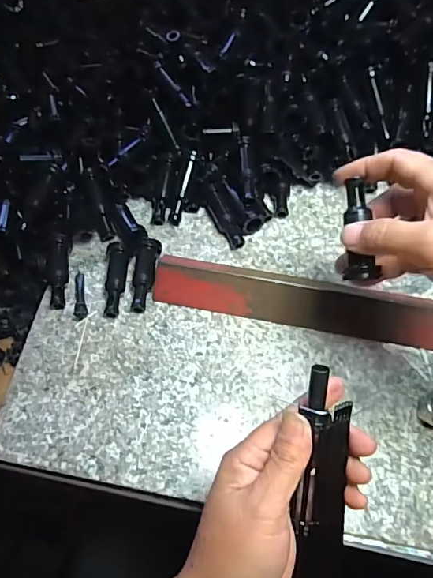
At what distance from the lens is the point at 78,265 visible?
16.33 inches

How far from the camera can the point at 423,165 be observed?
28.2 centimetres

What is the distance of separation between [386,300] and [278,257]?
0.332 ft

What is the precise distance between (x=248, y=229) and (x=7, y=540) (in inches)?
34.24

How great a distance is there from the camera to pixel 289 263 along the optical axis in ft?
1.419

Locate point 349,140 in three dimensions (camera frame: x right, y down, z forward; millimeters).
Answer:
(123, -138, 452)

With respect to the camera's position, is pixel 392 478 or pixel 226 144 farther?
pixel 226 144

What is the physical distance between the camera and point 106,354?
37.0cm

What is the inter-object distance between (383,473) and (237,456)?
137 millimetres

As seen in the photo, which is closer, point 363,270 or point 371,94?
point 363,270

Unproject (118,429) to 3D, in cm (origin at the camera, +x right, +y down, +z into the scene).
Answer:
(-7.5, 10.8, 33.9)

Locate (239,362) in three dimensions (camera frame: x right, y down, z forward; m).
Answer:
(0.018, 0.061, 0.375)

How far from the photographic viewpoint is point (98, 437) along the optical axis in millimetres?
334

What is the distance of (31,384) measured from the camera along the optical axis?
1.157 ft

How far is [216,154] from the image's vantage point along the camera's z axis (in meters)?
0.479

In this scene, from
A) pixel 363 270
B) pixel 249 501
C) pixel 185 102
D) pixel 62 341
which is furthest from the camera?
pixel 185 102

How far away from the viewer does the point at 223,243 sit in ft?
1.437

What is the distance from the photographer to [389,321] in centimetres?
39.3

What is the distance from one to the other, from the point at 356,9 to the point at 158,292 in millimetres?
375

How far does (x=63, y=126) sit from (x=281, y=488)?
1.272 feet

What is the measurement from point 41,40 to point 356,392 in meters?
0.558

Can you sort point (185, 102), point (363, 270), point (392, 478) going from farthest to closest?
point (185, 102), point (392, 478), point (363, 270)

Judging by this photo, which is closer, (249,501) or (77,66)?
(249,501)
